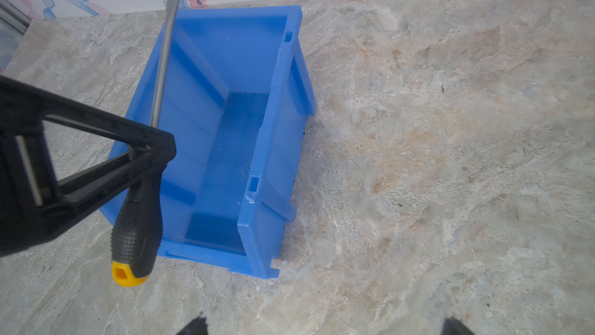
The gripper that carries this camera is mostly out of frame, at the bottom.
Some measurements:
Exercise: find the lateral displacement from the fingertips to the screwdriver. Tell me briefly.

12.2 centimetres to the left, approximately.

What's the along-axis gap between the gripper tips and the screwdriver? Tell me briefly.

Roughly 6.3 centimetres ahead of the tips.

